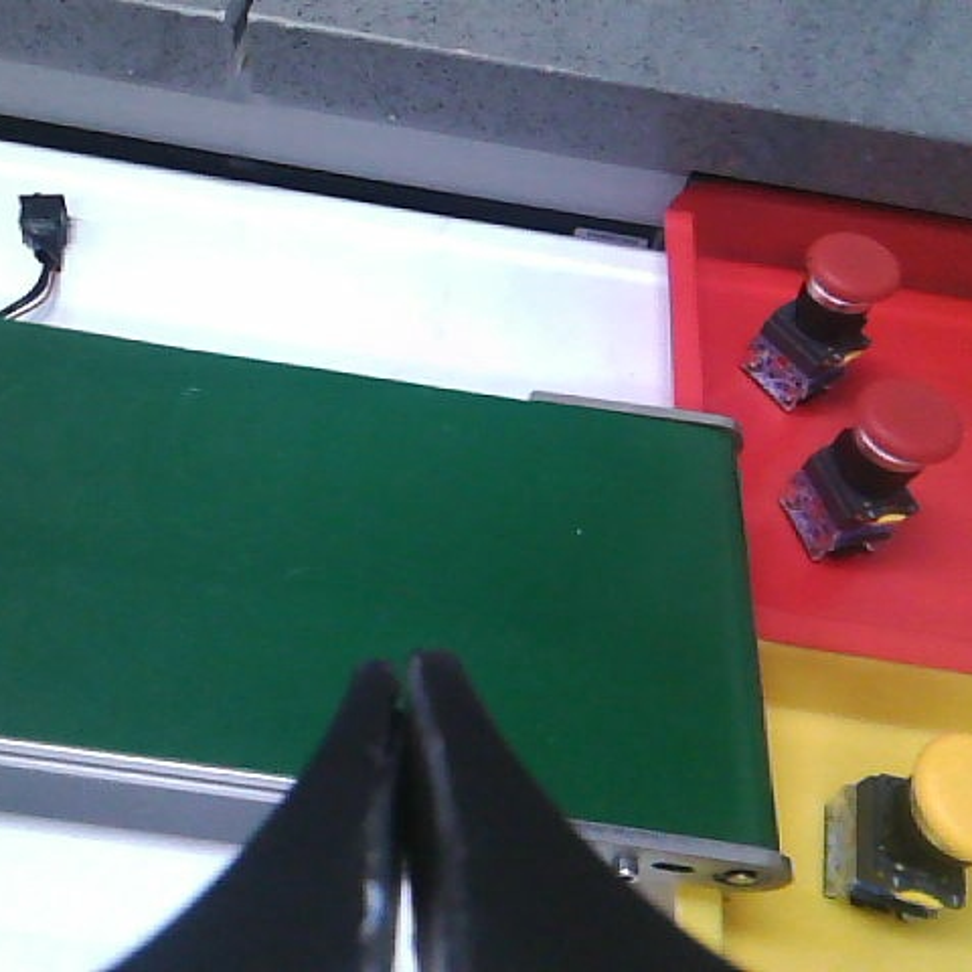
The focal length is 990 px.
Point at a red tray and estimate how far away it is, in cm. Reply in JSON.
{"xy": [958, 592], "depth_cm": 41.0}
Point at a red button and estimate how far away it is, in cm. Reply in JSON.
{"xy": [849, 264], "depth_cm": 40.9}
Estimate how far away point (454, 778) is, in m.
0.085
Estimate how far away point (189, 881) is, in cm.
32.3
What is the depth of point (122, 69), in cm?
46.6
